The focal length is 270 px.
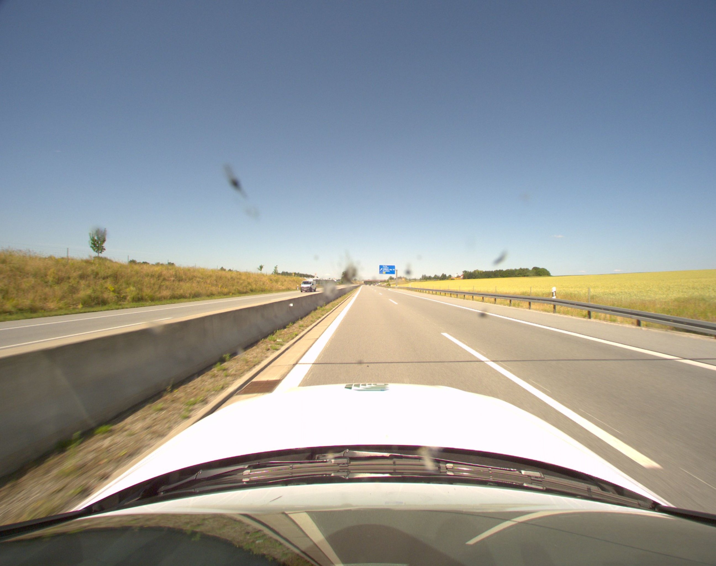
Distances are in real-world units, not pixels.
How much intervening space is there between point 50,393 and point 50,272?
22748mm

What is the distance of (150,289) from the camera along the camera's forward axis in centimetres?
2446

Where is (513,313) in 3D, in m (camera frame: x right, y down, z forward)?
(7.22, 1.52, 12.80)

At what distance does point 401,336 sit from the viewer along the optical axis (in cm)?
774

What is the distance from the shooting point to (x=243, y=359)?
5.32m

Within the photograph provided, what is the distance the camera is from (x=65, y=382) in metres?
2.66

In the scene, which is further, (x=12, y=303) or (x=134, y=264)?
(x=134, y=264)

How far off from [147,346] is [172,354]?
47 centimetres

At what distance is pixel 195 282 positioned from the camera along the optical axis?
32.5 meters

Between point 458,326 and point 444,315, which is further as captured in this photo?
point 444,315

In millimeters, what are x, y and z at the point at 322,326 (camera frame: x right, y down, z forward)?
(-1490, 1633, 9753)

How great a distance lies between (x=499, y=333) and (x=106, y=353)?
844 centimetres

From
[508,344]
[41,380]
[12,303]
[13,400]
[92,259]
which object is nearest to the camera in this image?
[13,400]

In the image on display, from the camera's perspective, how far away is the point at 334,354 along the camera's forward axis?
19.5 feet

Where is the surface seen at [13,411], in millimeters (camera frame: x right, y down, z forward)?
(-2939, 1078, 2253)

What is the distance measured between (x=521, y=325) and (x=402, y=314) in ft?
17.2

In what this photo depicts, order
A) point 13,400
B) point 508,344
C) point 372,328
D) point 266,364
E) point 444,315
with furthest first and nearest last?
1. point 444,315
2. point 372,328
3. point 508,344
4. point 266,364
5. point 13,400

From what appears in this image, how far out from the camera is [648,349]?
5893 mm

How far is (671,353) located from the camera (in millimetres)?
5602

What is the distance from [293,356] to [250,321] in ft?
6.39

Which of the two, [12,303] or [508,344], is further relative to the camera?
[12,303]

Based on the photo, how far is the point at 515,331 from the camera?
812cm

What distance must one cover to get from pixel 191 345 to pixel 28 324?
35.6ft
